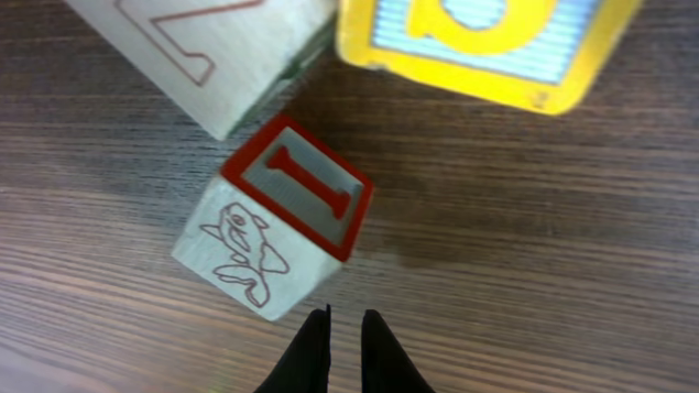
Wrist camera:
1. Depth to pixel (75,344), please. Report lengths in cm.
20.6 centimeters
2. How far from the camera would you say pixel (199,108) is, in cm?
5.4 centimeters
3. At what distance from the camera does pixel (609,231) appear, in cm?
8.2 centimeters
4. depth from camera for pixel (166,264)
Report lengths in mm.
134 millimeters
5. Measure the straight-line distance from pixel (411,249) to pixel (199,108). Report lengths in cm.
6.6 centimeters
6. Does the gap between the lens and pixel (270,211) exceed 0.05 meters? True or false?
true
